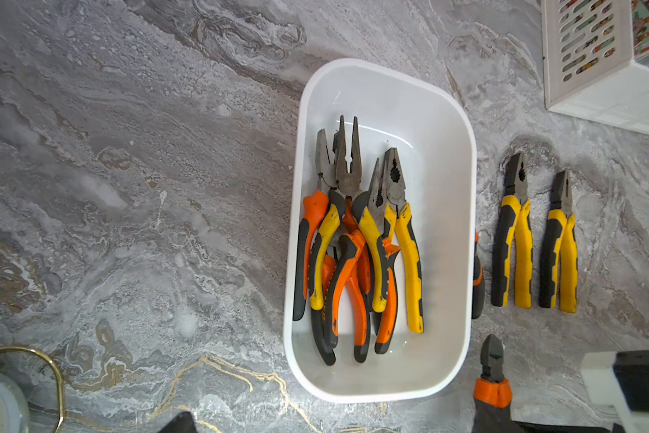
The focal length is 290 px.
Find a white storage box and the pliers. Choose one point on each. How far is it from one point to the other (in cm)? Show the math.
White storage box: pixel (412, 118), depth ≈ 27.2 cm
Pliers: pixel (559, 244), depth ≈ 36.1 cm
Offset across the image ≈ 23.6 cm
Depth offset = 36.1 - 27.2 = 8.9 cm
Total distance = √(offset across the image² + depth offset²) = √(23.6² + 8.9²) = 25.2 cm
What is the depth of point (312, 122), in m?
0.26
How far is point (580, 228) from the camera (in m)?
0.40
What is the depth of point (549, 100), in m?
0.38
